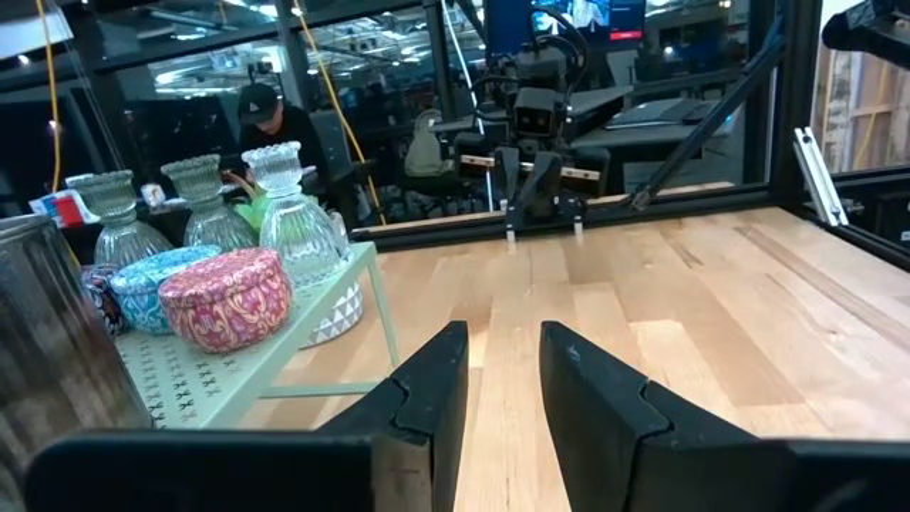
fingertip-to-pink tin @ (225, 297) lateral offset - Left 0.127 meters
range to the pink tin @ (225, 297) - 0.227 meters
